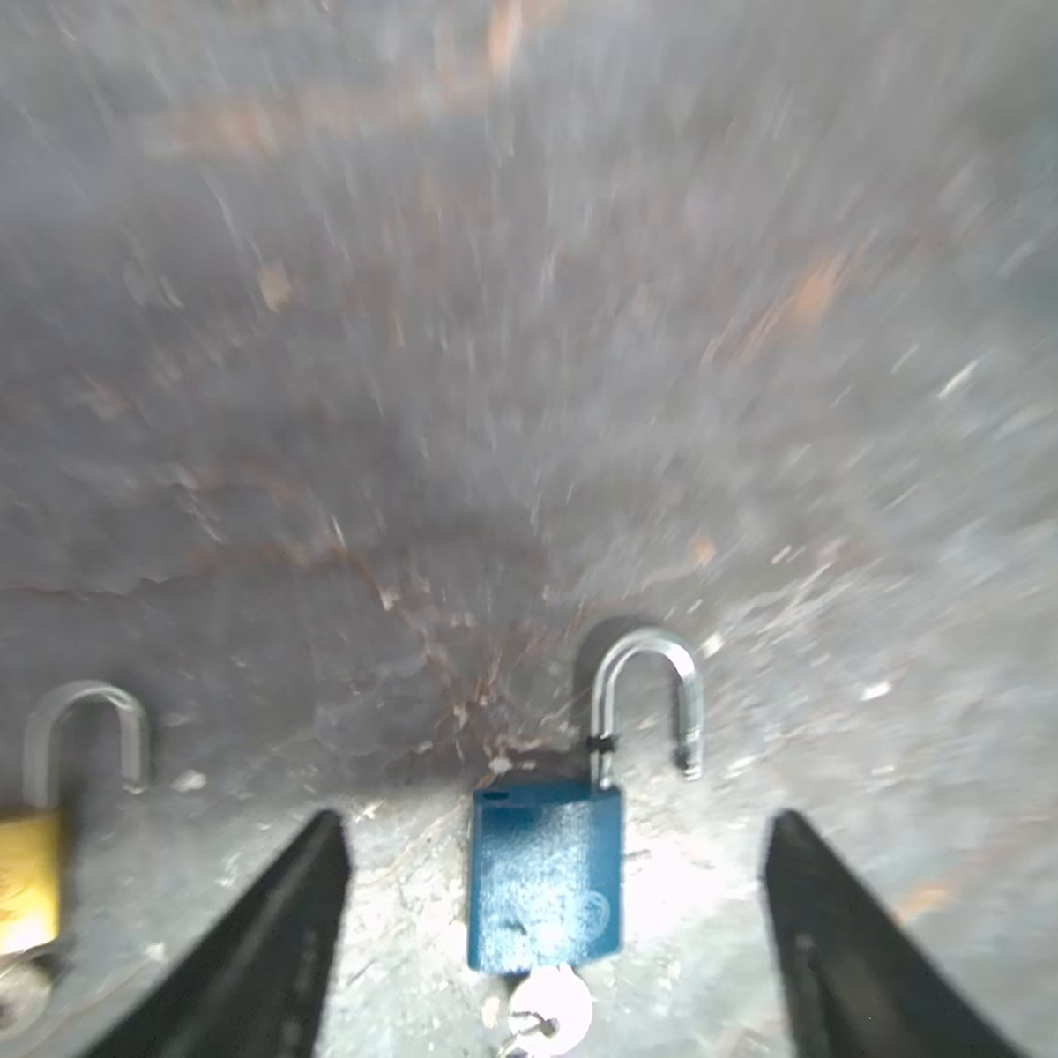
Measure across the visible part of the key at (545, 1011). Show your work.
Physical size: about 2.2 cm
Endpoints: (506, 1011), (592, 1011)
Apparent size = 592 - 506 = 86 px
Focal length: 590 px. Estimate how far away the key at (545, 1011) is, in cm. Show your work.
Distance from the camera = focal length * physical size / apparent size = 590 * 2.2 / 86 = 15.1 cm
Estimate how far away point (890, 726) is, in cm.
17.5
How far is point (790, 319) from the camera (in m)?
0.180
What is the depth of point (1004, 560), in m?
0.188
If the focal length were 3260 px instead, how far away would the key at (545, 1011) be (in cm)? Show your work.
Distance from the camera = focal length * physical size / apparent size = 3260 * 2.2 / 86 = 83.4 cm
